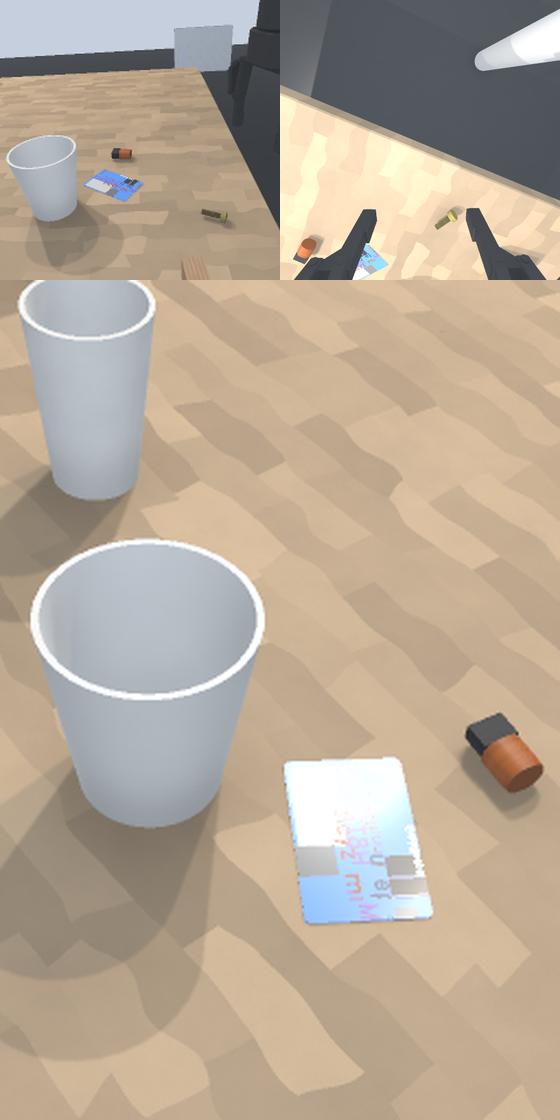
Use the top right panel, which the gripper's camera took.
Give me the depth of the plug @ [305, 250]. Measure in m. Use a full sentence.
In camera coordinates, the plug @ [305, 250] has a depth of 0.269 metres.
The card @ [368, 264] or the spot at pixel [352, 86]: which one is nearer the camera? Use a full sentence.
Looking at the card @ [368, 264] and the spot at pixel [352, 86], what sits nearer the lens is the card @ [368, 264].
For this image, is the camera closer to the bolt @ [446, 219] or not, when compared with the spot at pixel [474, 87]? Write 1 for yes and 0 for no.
1
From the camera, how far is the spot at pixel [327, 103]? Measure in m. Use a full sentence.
The range from the camera to the spot at pixel [327, 103] is 0.937 metres.
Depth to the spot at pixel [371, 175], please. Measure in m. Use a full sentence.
In camera coordinates, the spot at pixel [371, 175] has a depth of 0.243 metres.
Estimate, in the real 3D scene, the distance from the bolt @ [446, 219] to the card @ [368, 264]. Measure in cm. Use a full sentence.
The estimated distance from the card @ [368, 264] to the bolt @ [446, 219] is 15.6 centimetres.
